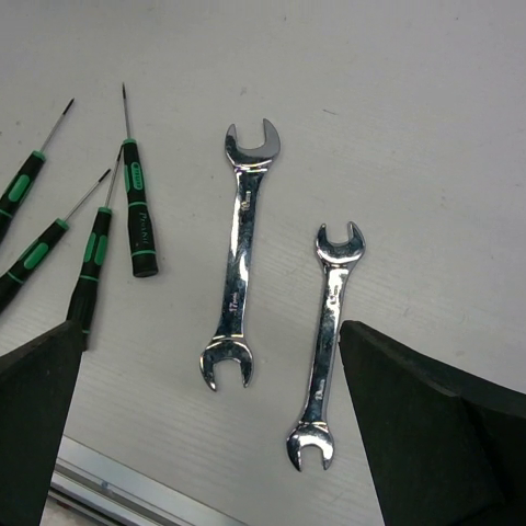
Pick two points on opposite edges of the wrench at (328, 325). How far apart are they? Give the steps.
Actual size ≈ 12.8 cm
Endpoints: (311, 445), (340, 244)
Size in pixels = sqrt((340 - 311)^2 + (445 - 244)^2) = 203 px
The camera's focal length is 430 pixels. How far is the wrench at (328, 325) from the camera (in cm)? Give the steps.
Distance from the camera = focal length * actual size / size in pixels = 430 * 12.8 / 203 = 27.1 cm
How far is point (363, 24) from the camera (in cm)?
30.9
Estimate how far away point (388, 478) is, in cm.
10.8
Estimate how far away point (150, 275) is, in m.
0.289
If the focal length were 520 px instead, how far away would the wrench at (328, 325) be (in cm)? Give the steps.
Distance from the camera = focal length * actual size / size in pixels = 520 * 12.8 / 203 = 32.8 cm
